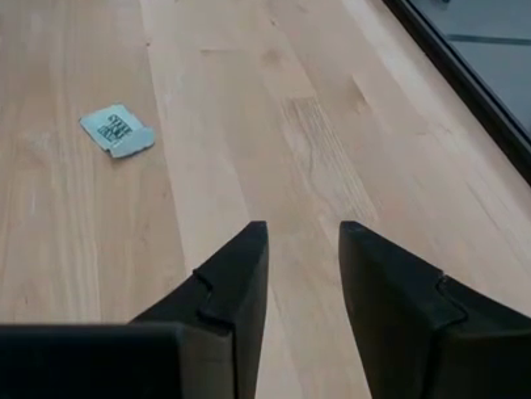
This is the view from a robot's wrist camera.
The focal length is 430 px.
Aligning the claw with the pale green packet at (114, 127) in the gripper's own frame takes 11.3 centimeters to the left and 2.3 centimeters down.
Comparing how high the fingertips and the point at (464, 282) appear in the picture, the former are higher.
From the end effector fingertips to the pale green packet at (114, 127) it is 22.2 centimeters.
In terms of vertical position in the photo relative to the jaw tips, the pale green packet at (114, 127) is further up.
